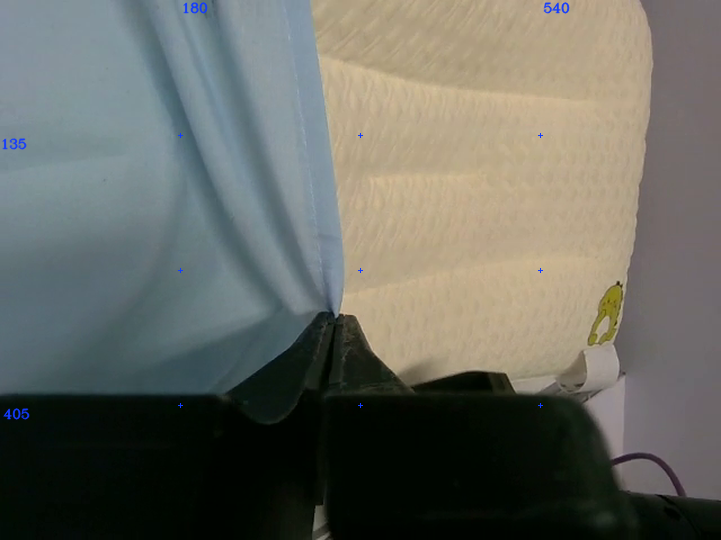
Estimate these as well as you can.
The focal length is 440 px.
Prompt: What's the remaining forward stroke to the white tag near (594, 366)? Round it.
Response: 0.10 m.

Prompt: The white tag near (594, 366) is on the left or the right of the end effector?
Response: Right.

